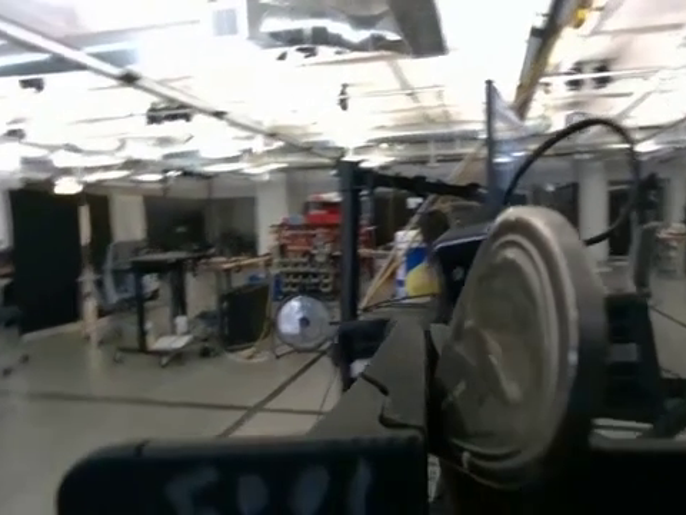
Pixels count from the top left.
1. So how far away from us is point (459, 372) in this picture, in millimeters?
76 mm
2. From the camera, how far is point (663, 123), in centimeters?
412.0 cm
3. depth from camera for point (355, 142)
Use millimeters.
5196 mm
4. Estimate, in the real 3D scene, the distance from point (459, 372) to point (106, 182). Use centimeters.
604.0 cm
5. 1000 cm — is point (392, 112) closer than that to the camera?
Yep
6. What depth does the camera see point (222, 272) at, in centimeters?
505.6 cm
